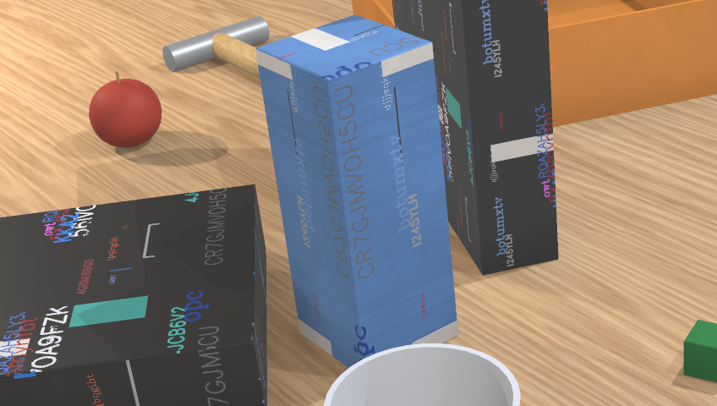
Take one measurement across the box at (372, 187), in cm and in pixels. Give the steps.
True size ≈ 10.1 cm
Edges: (280, 202), (443, 176)
Apparent size = √((443 - 280)² + (202 - 176)²) = 165 px
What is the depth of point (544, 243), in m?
0.845
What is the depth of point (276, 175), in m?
0.754
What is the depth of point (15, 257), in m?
0.827
